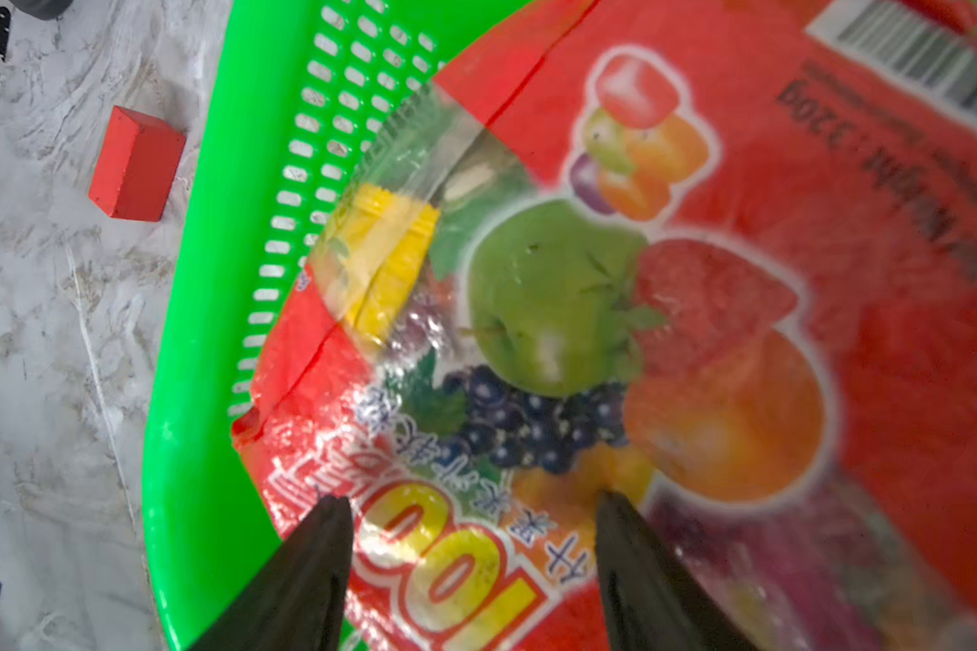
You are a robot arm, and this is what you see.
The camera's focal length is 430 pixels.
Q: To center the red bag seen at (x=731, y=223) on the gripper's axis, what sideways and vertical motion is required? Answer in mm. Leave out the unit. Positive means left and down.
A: [-53, -57]
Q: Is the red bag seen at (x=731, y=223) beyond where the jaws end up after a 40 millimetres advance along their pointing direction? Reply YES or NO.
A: NO
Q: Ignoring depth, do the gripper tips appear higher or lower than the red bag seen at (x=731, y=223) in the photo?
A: lower
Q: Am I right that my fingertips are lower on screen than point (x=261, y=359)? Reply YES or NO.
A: YES
